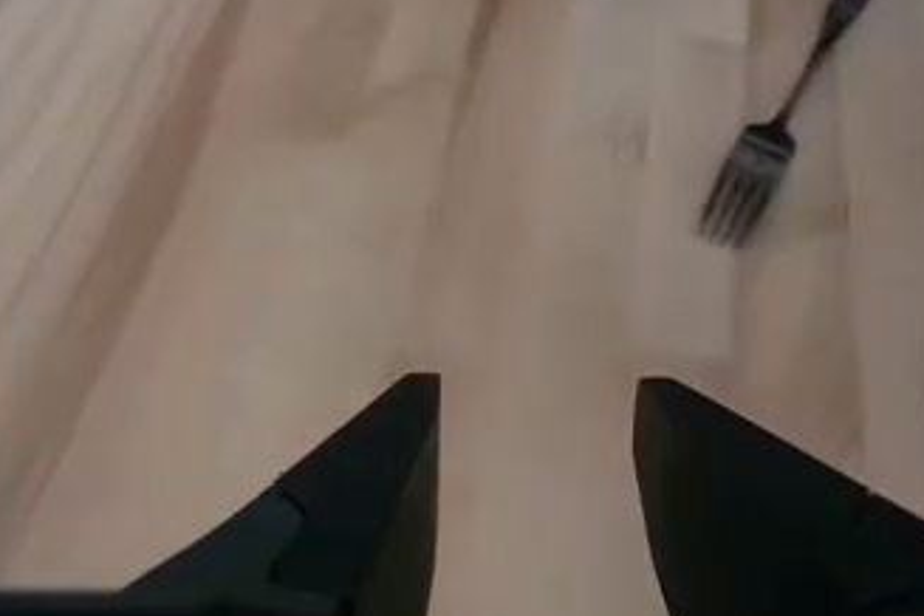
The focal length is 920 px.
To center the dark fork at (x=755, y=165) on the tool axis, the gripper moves 11.7 cm to the right and 4.1 cm down.
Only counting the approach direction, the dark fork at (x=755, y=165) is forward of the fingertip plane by 30.6 cm.
